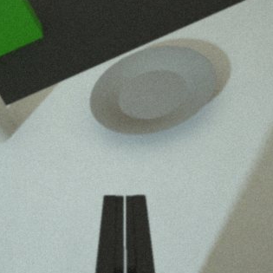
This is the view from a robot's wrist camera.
gripper lateral delta to the plate at 153,90 (metres): 0.04 to the right
gripper approach offset of the plate at 153,90 (metres): 0.29
